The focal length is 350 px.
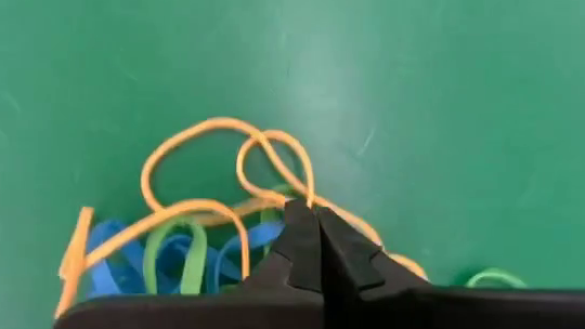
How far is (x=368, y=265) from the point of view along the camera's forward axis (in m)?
0.069

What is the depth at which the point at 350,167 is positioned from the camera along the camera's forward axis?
0.135m

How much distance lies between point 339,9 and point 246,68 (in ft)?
0.143

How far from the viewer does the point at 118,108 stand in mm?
127

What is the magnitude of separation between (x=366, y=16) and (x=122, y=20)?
3.67 inches

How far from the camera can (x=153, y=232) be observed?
0.395 feet

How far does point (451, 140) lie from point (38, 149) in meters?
0.155

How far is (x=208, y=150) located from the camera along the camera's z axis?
0.130m

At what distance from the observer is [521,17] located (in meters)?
0.146

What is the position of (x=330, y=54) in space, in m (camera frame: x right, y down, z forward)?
(0.015, -0.043, 0.136)

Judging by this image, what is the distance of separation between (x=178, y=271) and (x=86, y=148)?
5.6 centimetres

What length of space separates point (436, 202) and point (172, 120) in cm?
10.5

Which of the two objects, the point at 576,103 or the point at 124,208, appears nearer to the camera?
the point at 124,208

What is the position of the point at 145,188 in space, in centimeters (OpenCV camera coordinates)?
(-5.3, 0.9, 12.6)

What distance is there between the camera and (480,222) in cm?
14.0

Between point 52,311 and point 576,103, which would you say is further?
point 576,103

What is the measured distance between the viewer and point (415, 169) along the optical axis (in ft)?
0.453

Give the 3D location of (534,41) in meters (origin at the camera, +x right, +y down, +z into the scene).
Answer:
(0.099, -0.051, 0.146)

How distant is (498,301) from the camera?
0.118ft

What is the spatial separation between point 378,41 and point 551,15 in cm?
7.5

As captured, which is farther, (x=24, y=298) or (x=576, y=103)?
(x=576, y=103)
